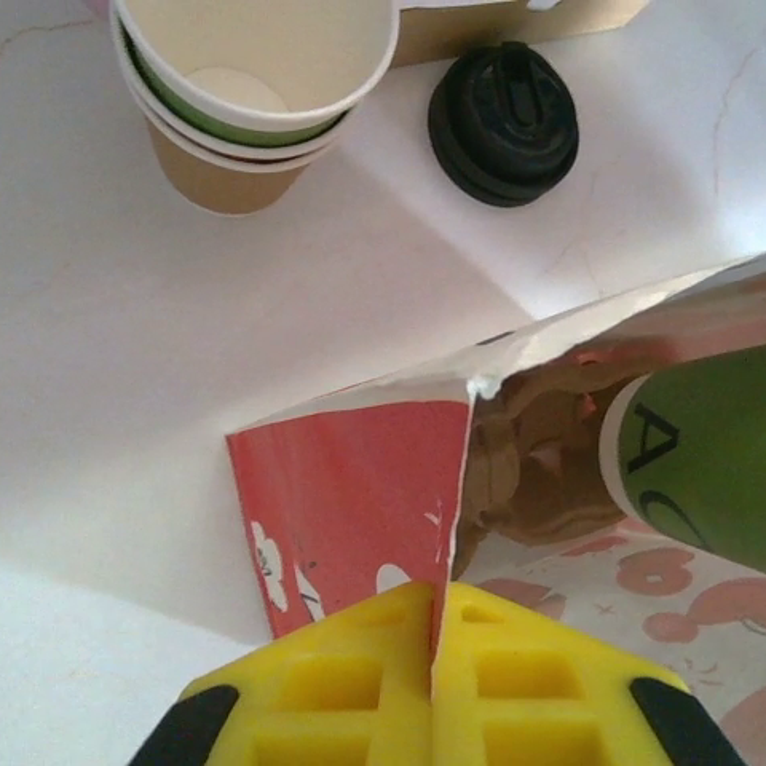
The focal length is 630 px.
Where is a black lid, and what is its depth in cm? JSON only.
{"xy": [503, 126], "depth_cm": 33.8}
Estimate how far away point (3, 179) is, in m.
0.275
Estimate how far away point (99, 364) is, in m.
0.283
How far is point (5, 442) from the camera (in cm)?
26.7
